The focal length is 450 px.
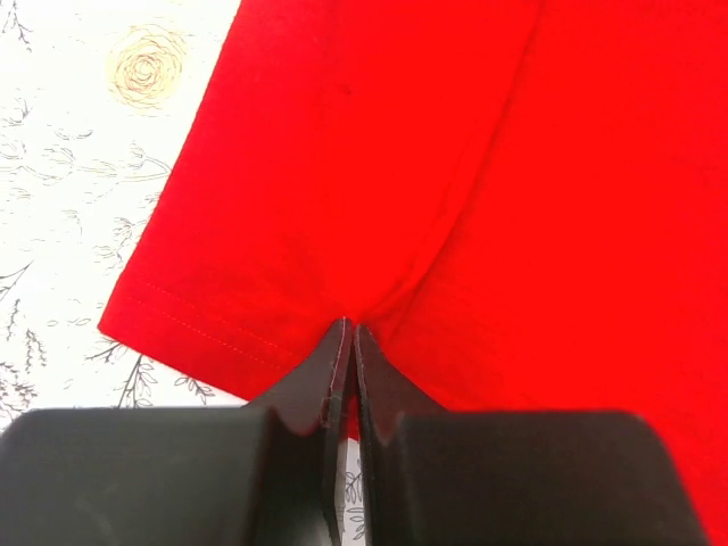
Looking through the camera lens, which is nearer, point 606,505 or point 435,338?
point 606,505

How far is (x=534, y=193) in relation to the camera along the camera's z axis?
0.156m

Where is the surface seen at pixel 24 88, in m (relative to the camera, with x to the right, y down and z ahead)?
(-0.131, -0.075, 0.174)

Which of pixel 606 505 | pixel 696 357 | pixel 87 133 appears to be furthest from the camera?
pixel 87 133

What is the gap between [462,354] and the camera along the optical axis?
156mm

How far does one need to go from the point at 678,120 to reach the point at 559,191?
4.8cm

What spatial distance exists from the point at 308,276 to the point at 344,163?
0.141 feet

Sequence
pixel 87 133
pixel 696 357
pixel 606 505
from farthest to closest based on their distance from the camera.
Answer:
pixel 87 133
pixel 696 357
pixel 606 505

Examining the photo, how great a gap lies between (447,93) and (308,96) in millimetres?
50

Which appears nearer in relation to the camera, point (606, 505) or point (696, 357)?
point (606, 505)

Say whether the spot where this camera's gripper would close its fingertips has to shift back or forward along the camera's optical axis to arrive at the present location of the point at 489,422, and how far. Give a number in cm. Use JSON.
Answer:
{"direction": "back", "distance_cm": 11.7}

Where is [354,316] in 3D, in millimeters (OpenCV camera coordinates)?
(0, 14, 158)

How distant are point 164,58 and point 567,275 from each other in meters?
0.169

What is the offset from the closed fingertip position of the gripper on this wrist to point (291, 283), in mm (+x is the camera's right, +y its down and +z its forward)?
(-21, -16, 11)

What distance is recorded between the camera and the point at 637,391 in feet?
0.498

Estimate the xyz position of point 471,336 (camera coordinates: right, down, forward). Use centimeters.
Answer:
(4.1, 2.1, 15.5)

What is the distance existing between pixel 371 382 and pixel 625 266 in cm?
11.3

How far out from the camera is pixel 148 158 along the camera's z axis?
0.167m

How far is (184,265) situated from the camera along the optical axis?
0.534 ft

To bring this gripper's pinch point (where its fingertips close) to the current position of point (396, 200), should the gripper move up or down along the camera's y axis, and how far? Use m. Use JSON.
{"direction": "up", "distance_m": 0.045}

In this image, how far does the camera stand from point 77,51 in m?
0.172

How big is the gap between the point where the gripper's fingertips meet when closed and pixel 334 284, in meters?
0.019

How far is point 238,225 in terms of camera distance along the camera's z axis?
0.162 meters

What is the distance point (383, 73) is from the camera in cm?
16.2

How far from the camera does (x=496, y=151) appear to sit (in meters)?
0.158

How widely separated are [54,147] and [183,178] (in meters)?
0.056

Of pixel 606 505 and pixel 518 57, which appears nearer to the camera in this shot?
pixel 606 505
